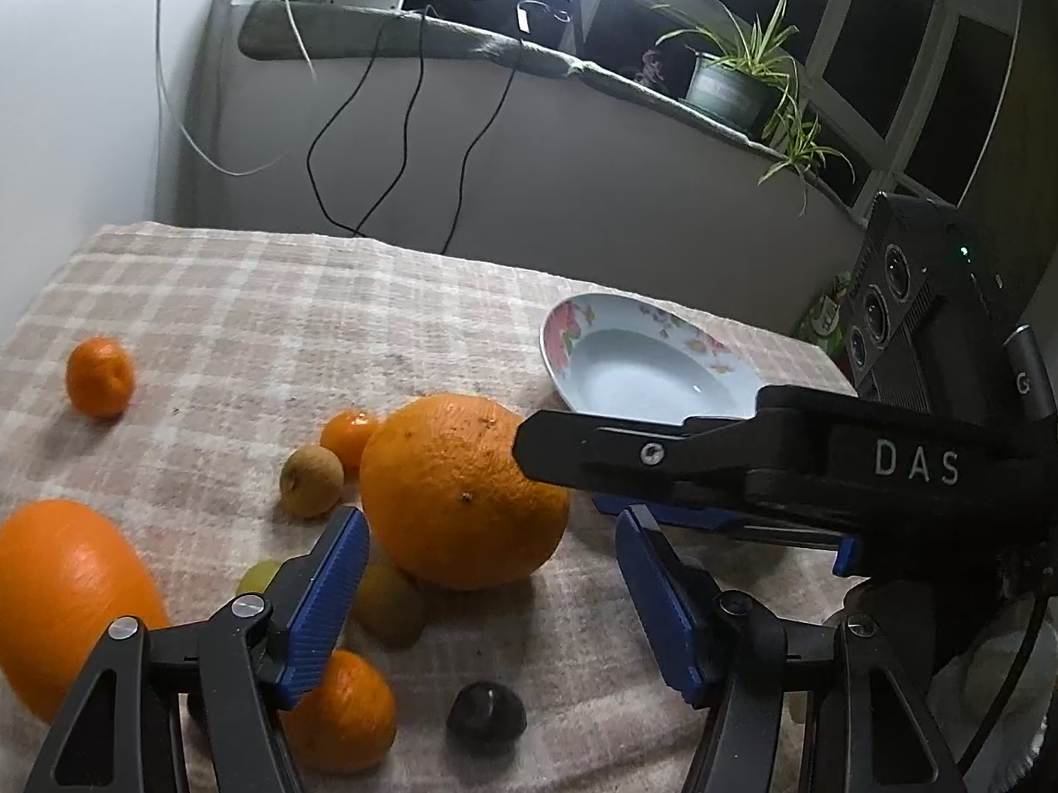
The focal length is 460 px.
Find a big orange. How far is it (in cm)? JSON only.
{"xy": [451, 505], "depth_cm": 13.2}
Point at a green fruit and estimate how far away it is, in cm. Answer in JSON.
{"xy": [388, 607], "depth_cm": 13.6}
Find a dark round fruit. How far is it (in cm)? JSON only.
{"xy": [488, 719], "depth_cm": 11.4}
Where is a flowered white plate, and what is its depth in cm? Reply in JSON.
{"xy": [617, 357], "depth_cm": 29.8}
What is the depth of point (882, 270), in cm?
11.0
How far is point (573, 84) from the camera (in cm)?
49.5
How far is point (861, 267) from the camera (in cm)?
12.7
